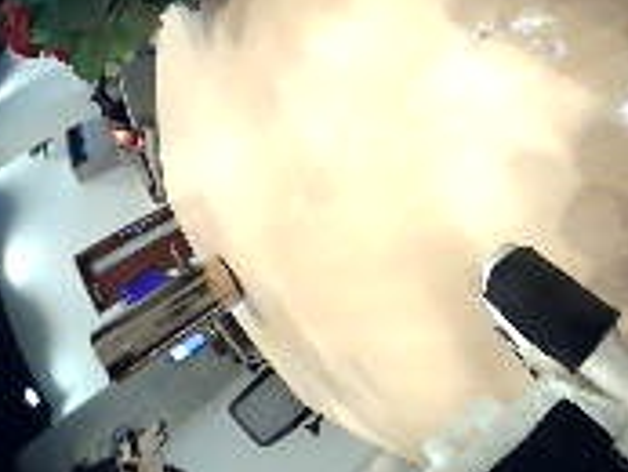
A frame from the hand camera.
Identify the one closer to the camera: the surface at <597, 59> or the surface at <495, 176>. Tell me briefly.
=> the surface at <597, 59>
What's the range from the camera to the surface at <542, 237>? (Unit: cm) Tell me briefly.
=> It's roughly 7.6cm from the lens.
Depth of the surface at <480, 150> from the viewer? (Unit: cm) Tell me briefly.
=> The depth is 8.2cm.
